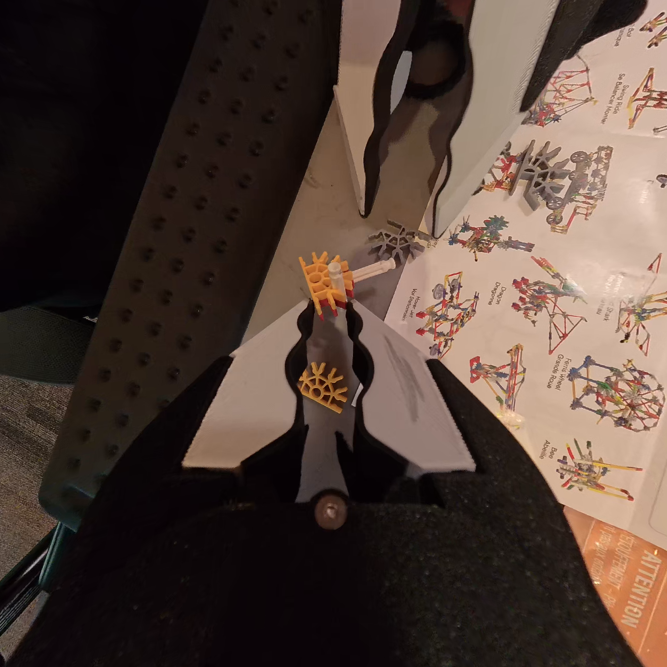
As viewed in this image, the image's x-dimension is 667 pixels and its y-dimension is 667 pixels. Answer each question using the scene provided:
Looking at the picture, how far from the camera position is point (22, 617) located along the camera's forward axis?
1041 mm

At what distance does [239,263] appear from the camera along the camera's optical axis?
0.584ft

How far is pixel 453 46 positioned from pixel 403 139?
2.48 inches

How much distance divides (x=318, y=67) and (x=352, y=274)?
0.462ft

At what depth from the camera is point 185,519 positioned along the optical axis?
0.176ft

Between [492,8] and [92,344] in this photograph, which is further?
[92,344]

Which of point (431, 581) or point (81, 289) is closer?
point (431, 581)

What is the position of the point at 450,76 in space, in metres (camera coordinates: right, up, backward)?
(0.071, 0.157, -0.171)

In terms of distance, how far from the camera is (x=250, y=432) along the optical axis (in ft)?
0.232

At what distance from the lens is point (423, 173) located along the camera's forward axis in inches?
6.93

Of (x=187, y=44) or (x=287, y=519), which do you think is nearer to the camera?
(x=287, y=519)

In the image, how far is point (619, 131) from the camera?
0.150 meters

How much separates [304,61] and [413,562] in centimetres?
24.4

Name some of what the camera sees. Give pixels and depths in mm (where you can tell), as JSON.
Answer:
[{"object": "black tyre ring", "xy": [429, 72]}, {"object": "loose yellow connector", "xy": [323, 388], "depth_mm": 175}]

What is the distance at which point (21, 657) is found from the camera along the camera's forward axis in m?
0.039

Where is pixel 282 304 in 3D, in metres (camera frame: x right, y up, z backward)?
(-0.035, 0.020, -0.191)

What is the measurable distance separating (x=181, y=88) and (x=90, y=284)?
0.156 meters

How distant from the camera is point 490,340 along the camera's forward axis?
159mm
